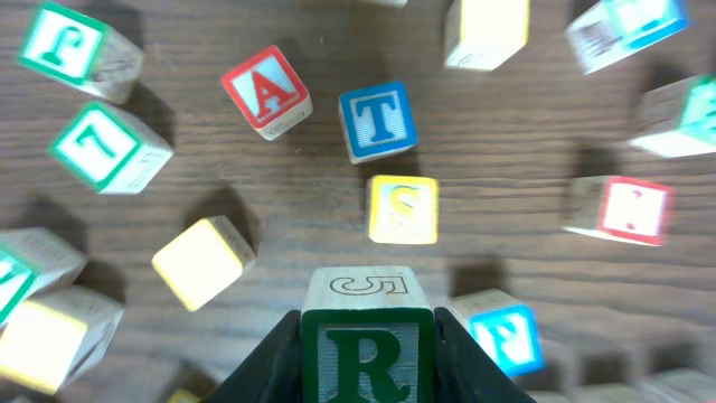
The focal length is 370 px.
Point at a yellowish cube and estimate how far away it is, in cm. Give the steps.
Location: (404, 195)
Opposite edges: (369, 209), (436, 209)
Apparent size = 436 − 369 = 67 px
Physical size ≈ 3.1 cm
Distance from the camera = focal length × physical size / apparent size = 370 × 3.1 / 67 = 17.1 cm
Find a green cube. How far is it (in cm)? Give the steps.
Location: (366, 317)
Opposite edges: (301, 334), (433, 334)
Apparent size = 433 − 301 = 132 px
Physical size ≈ 2.9 cm
Distance from the camera = focal length × physical size / apparent size = 370 × 2.9 / 132 = 8.1 cm
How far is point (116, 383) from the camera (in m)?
0.186
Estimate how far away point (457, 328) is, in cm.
8.0
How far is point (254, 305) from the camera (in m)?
0.191
